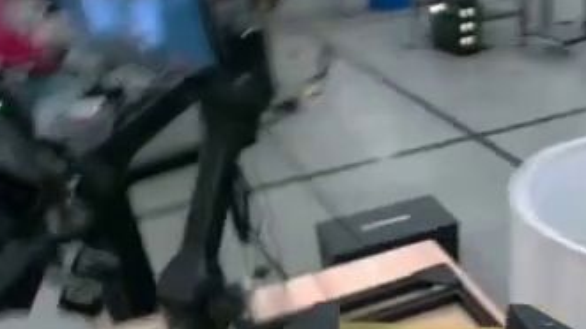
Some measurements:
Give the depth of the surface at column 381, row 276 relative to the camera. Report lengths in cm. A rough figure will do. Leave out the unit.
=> 93
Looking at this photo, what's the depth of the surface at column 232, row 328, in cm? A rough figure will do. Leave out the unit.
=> 79
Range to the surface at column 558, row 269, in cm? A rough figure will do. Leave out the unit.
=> 28
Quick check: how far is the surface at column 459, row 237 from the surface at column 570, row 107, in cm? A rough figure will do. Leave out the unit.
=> 167
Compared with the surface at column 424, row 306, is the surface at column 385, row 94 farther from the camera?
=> Yep
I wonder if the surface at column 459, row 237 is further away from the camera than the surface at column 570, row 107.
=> Nope
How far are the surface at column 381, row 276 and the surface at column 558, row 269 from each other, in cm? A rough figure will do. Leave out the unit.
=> 66
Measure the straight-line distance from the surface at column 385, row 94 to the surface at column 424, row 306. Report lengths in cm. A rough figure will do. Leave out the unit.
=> 361
